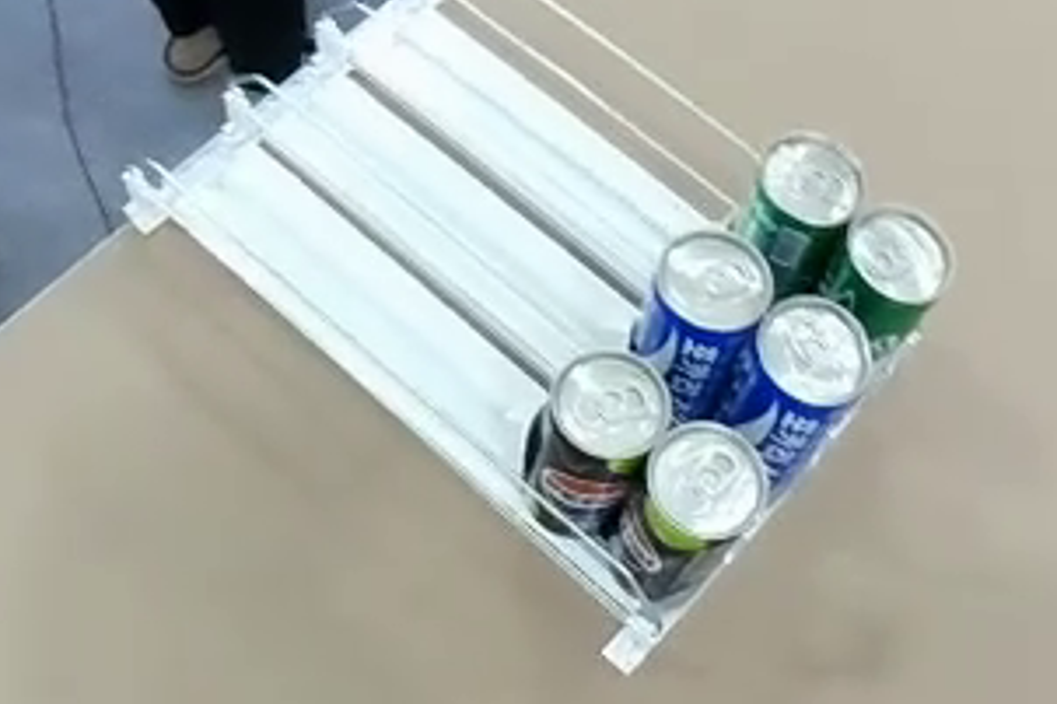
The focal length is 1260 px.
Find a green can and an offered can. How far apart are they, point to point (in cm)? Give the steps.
Green can: at (890, 271), depth ≈ 54.3 cm
Offered can: at (712, 288), depth ≈ 53.8 cm
Gap across the image ≈ 8.7 cm
Depth gap = 54.3 - 53.8 = 0.5 cm
Distance = √(gap across the image² + depth gap²) = √(8.7² + 0.5²) = 8.7 cm
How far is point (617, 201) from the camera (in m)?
0.716
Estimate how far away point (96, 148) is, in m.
1.819
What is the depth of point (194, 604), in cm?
62.5
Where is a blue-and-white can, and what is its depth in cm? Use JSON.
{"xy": [806, 376], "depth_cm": 52.2}
